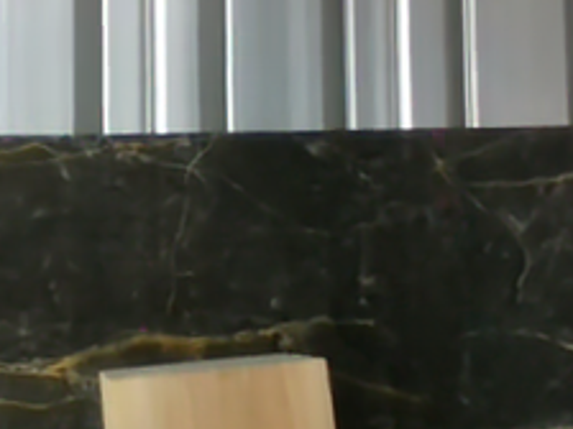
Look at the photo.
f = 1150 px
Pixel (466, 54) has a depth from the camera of 39.0 cm.
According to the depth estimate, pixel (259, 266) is 36.7 cm from the camera.
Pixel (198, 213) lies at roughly 36.5 cm from the camera.
